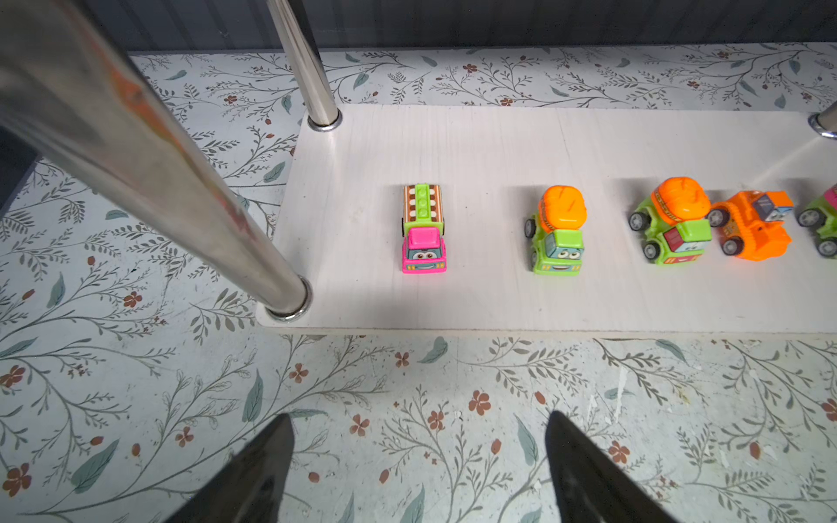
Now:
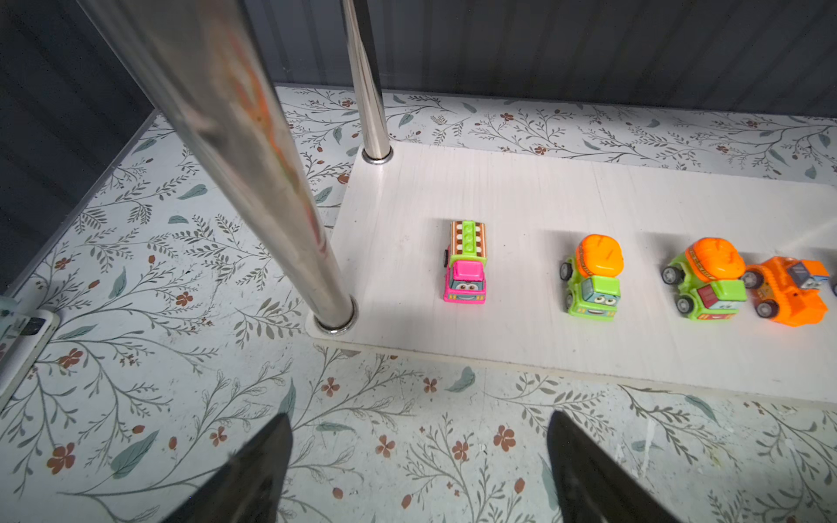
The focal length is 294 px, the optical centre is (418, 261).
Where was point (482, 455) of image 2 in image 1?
[458, 421]
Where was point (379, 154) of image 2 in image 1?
[327, 120]
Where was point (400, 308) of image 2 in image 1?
[358, 285]
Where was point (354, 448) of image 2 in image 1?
[328, 431]
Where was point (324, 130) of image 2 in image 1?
[271, 99]
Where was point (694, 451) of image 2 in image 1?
[664, 392]
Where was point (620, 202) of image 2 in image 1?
[587, 150]
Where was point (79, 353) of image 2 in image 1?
[21, 370]
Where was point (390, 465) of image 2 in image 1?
[365, 443]
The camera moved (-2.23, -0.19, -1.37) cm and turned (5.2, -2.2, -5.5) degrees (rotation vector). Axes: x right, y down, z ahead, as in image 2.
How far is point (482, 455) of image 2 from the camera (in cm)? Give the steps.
Match in image 1: (458, 421)
Lens distortion: small, but non-square pixels can throw off triangulation
Estimated depth ≈ 22.5 cm
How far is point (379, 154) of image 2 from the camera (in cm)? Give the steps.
Match in image 1: (327, 120)
Lens distortion: small, but non-square pixels can throw off triangulation
Estimated depth ≈ 28.3 cm
